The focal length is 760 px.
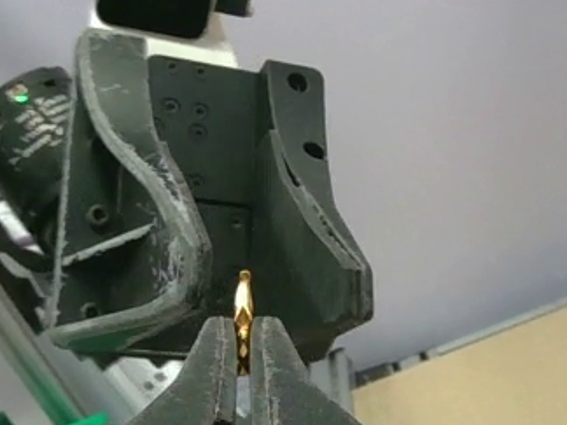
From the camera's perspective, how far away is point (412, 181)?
0.728m

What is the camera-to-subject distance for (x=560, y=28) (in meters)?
0.674

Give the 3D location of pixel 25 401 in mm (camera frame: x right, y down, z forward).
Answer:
(-316, 231, 905)

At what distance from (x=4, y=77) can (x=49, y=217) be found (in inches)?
17.26

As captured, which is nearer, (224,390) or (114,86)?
(224,390)

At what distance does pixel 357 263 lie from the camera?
0.563 ft

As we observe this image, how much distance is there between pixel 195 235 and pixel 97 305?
0.070m

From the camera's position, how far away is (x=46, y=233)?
317 millimetres

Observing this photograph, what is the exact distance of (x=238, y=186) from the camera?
0.824 ft

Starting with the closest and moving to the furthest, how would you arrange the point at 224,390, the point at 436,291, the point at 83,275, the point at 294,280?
the point at 224,390 < the point at 294,280 < the point at 83,275 < the point at 436,291

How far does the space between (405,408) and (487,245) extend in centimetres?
18.2

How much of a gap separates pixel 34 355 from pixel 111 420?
0.105 meters

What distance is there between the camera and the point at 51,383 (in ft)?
2.549

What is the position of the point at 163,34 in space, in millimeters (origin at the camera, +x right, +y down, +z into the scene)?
(-44, -65, 280)

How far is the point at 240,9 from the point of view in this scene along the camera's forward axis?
28.5 centimetres

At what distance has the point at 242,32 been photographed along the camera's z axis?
0.679m

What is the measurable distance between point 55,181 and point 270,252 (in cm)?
12.5

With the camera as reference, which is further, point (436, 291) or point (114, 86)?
point (436, 291)

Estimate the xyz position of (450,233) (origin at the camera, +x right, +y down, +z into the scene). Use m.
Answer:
(0.161, 0.021, 0.747)

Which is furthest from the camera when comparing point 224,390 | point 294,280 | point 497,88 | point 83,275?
point 497,88

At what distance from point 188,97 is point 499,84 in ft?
1.628

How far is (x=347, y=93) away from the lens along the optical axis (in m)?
0.698
